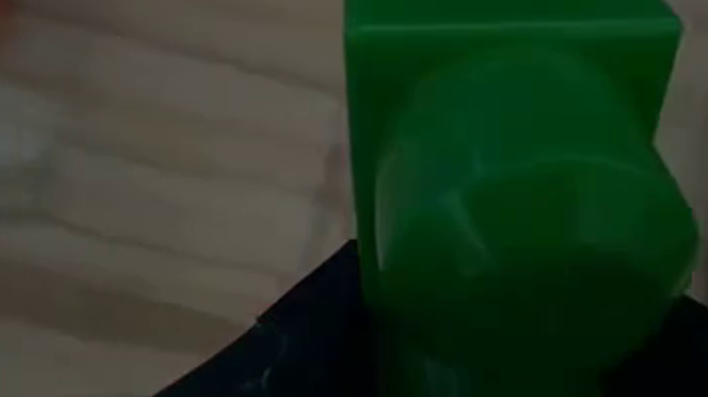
how far away is the chunky green block at [509, 172] from the spot at [84, 304]
Use inches.
=> ~11.9 inches
How far apart, point to point, are the spot at [397, 280] and the spot at [124, 162] in inches?
=> Best guess: 11.0 inches.
Give the depth of the spot at [202, 72] relative to the camera. Use inches.
=> Close to 12.3 inches.
Quick check: how far is the spot at [457, 176] from the spot at [499, 18] in inches?
=> Roughly 0.7 inches.
At what distance from the camera does the chunky green block at [509, 172] appear in inches?
=> The camera is 2.3 inches from the chunky green block at [509, 172].
How far away does the spot at [397, 280] sit from the point where this was shot in inches?
=> Approximately 2.6 inches.
